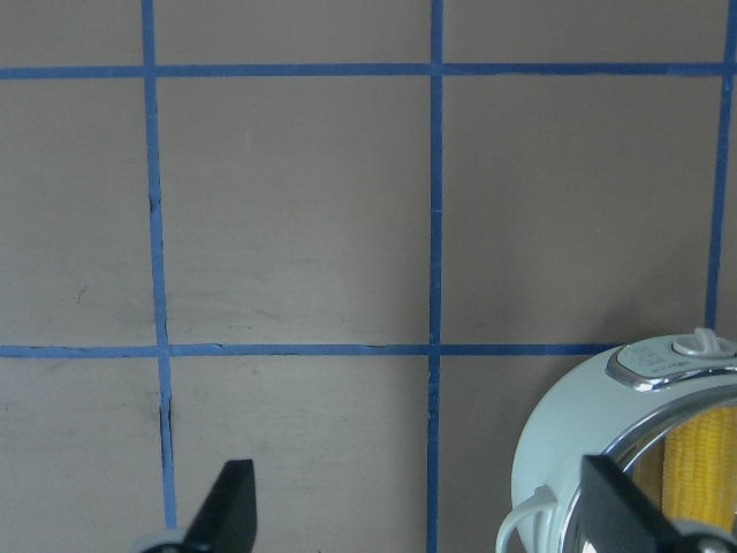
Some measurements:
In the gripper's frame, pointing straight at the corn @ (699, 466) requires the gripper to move down.
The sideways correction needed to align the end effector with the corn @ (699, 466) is 22 centimeters to the right.
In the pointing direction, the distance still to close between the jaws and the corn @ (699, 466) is 21 centimeters.
